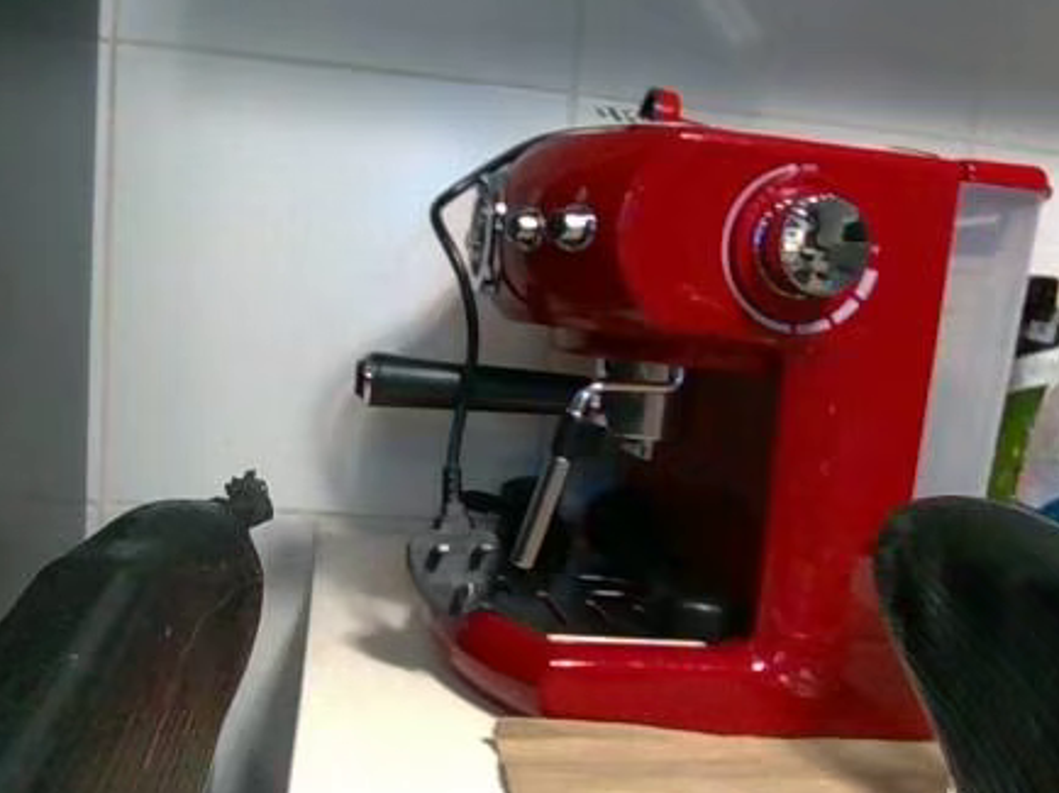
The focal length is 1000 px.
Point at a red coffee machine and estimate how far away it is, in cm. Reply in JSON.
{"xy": [794, 308], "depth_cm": 43.8}
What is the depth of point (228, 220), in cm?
61.0
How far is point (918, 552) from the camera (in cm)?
9.3
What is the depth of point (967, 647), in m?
0.08
